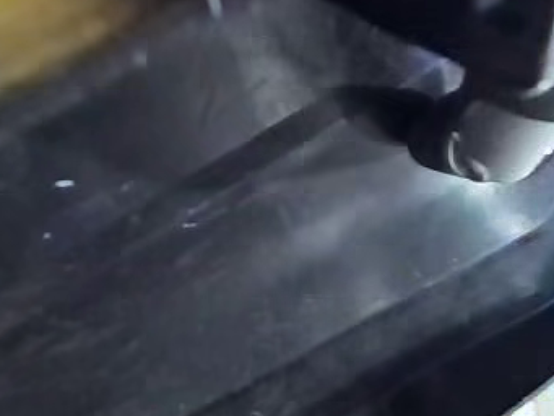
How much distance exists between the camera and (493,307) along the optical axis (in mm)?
146

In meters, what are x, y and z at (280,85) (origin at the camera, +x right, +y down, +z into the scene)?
(0.000, -0.018, 0.076)

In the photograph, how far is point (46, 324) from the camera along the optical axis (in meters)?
0.09

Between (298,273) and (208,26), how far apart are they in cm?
6.1

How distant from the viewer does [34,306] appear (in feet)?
0.28

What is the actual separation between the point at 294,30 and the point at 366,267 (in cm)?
6.7

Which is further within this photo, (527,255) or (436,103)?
(527,255)

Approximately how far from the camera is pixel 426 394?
14.8 cm

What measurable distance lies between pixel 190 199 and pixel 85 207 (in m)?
0.02

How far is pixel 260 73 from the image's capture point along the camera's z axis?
73mm

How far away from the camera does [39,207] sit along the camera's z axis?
7.1 cm

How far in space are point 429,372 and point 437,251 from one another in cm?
4.2

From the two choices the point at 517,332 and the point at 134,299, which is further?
the point at 517,332

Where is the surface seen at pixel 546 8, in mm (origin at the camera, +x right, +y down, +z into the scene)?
(26, -19, 50)

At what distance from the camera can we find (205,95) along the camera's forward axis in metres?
0.07

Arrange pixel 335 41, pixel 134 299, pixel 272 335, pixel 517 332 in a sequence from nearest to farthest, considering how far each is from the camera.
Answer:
pixel 335 41, pixel 134 299, pixel 272 335, pixel 517 332

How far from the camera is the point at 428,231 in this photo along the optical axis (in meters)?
0.12

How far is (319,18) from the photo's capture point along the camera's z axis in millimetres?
70

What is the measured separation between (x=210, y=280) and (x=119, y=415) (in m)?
0.04

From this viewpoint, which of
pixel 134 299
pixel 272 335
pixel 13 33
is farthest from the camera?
pixel 272 335

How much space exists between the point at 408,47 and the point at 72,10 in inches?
2.04

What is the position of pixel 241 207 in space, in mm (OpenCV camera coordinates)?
(-7, 0, 92)

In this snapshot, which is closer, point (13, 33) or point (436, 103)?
point (13, 33)
